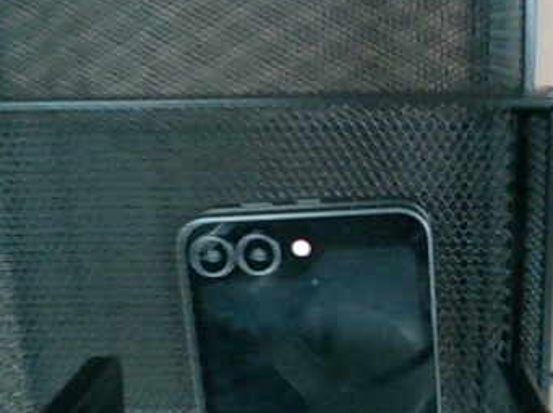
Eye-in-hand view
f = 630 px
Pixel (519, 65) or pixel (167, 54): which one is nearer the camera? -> pixel (519, 65)
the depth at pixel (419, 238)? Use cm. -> 18.0
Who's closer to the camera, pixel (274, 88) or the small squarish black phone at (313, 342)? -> small squarish black phone at (313, 342)
